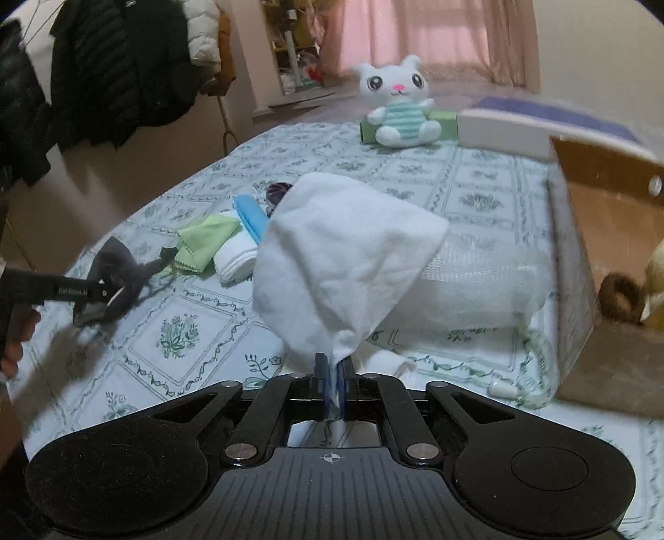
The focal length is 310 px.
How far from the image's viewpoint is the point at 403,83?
1.379ft

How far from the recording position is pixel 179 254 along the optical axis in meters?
0.290

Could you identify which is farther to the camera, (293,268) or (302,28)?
(302,28)

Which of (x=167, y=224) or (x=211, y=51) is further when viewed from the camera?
(x=211, y=51)

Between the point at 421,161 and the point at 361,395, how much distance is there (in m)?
0.406

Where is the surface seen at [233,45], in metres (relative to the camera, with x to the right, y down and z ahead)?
(-0.519, -1.266, 1.206)

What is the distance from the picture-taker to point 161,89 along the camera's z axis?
0.710 metres

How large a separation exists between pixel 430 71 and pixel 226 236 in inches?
77.35

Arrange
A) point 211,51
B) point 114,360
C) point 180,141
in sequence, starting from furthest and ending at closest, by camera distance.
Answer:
point 180,141 → point 211,51 → point 114,360

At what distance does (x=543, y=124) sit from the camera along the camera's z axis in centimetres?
34.7

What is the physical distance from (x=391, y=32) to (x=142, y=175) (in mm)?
1725

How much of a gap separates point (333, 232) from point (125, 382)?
0.666 feet

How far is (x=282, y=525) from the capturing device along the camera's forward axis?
0.040m

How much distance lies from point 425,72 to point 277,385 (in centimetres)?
211.3

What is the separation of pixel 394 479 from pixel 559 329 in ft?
0.592

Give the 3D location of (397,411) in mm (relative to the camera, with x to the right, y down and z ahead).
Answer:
(18, 34, 79)

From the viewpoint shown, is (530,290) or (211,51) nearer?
(530,290)

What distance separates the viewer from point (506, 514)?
0.038m

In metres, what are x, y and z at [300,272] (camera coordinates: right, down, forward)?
(-0.015, -0.007, 0.146)

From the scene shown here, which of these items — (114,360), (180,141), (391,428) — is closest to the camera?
(391,428)

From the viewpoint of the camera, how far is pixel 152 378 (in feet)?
0.656

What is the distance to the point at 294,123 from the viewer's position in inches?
29.16

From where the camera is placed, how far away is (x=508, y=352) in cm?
16.6
